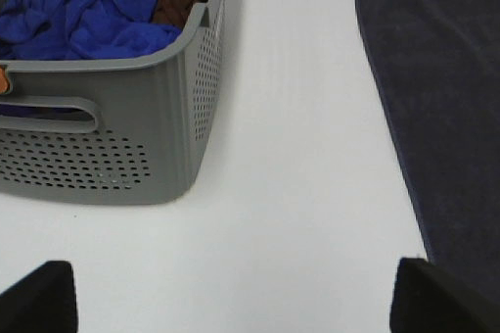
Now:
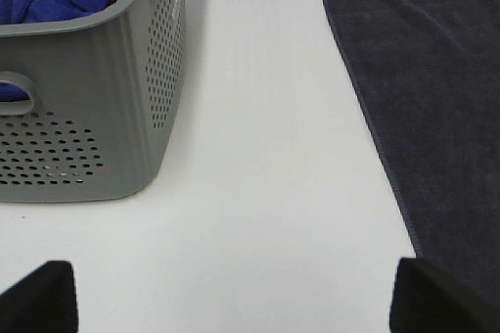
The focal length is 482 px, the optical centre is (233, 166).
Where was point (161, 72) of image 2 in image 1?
[205, 89]
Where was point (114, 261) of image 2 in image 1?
[156, 260]
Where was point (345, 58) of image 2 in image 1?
[375, 71]
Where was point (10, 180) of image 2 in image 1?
[66, 184]
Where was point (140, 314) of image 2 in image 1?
[179, 310]
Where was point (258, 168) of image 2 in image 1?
[288, 179]
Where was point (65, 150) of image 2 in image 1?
[118, 161]
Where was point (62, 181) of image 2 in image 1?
[112, 187]
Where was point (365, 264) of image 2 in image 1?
[383, 276]
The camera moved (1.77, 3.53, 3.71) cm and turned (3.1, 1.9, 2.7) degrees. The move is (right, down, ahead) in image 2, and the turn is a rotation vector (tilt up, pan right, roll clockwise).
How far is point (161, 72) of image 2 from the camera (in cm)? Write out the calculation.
In image 1: (205, 89)
Lens distortion: small
Without the rotation = (205, 89) rotated by (-3.1, -1.9, -2.7) degrees = (186, 117)
Disparity in y = 117 - 72 = 45 px
Pixels from centre = 117 - 166 = -49 px
Depth = (focal length * move down - pixels from centre * move ahead) / disparity = (482 * 3.53 - (-49) * 3.71) / 45 = (1701.46 - (-181.79)) / 45 = 1883.25 / 45 = 41.9 cm
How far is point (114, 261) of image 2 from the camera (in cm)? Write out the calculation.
In image 1: (156, 260)
Lens distortion: small
Without the rotation = (156, 260) rotated by (-3.1, -1.9, -2.7) degrees = (144, 292)
Disparity in y = 292 - 261 = 31 px
Pixels from centre = 292 - 166 = 126 px
Depth = (focal length * move down - pixels from centre * move ahead) / disparity = (482 * 3.53 - 126 * 3.71) / 31 = (1701.46 - 467.46) / 31 = 1234 / 31 = 39.8 cm
